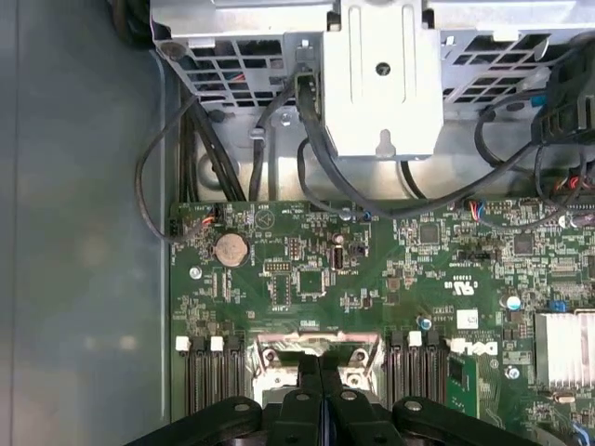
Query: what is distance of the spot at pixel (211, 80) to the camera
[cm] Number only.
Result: 19.9
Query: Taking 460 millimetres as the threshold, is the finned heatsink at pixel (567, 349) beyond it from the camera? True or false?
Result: False
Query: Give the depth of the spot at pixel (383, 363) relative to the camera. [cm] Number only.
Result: 22.6
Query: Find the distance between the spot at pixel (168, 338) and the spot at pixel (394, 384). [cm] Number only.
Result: 14.2
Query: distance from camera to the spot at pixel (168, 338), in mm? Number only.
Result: 230
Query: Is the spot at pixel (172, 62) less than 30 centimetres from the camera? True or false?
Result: True
